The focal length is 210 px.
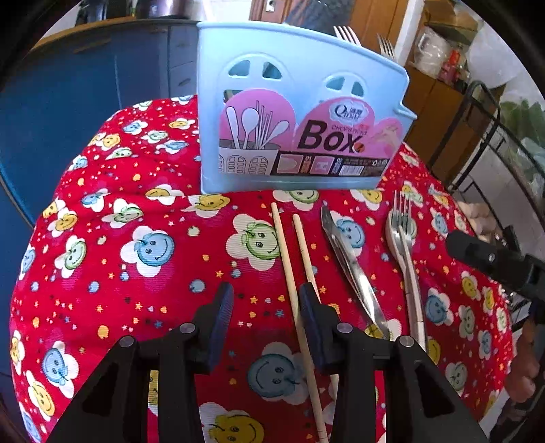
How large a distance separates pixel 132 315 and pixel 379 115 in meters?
0.222

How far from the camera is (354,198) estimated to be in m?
0.180

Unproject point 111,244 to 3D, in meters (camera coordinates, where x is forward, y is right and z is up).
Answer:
(0.119, -0.112, -0.008)

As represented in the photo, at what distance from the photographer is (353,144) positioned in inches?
5.88

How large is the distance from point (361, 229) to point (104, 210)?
0.747ft

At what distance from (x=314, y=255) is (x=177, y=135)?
0.222 metres

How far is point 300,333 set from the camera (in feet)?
0.369

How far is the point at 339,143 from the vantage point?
0.478 feet

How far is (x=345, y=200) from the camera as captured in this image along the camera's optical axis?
6.94 inches

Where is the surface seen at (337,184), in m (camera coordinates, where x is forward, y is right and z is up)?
(0.184, 0.063, 0.045)

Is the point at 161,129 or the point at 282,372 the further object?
the point at 161,129

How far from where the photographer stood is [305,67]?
95 mm

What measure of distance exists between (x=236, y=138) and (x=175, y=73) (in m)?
1.046

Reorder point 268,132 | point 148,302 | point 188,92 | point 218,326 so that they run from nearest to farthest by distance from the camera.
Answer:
1. point 218,326
2. point 148,302
3. point 268,132
4. point 188,92

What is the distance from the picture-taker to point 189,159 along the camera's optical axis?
0.663 ft

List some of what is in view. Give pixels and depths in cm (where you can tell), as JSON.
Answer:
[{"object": "red flowered tablecloth", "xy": [136, 245], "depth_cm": 12.2}, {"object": "blue cabinet", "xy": [85, 85]}, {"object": "light blue utensil box", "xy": [300, 112], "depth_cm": 12.0}, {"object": "steel knife", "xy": [351, 266], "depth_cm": 14.1}, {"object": "steel fork", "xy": [407, 245], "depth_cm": 16.4}]

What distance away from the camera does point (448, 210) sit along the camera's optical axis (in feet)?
0.689

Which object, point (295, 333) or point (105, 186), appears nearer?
point (295, 333)
